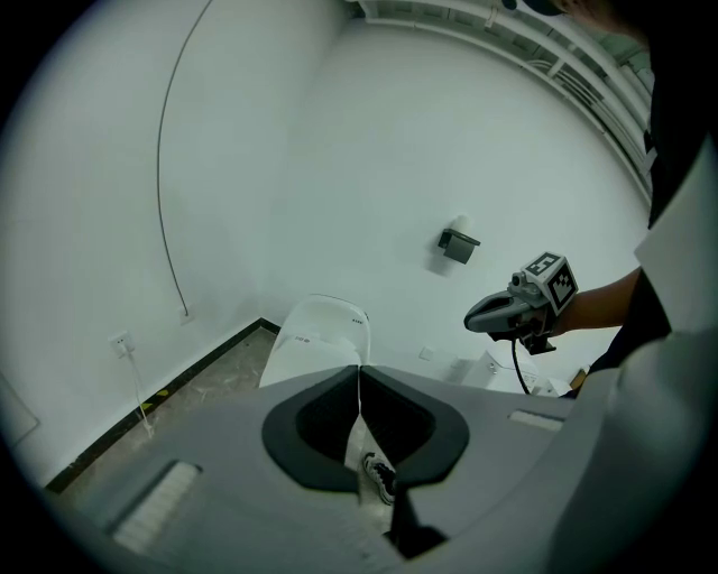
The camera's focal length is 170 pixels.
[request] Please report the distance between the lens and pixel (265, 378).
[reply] 493 millimetres
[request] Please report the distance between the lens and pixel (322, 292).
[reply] 1107 millimetres
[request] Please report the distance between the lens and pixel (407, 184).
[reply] 812 millimetres
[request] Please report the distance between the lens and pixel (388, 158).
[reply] 782 millimetres
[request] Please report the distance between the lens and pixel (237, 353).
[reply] 973 millimetres
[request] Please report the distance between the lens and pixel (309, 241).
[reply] 1013 millimetres
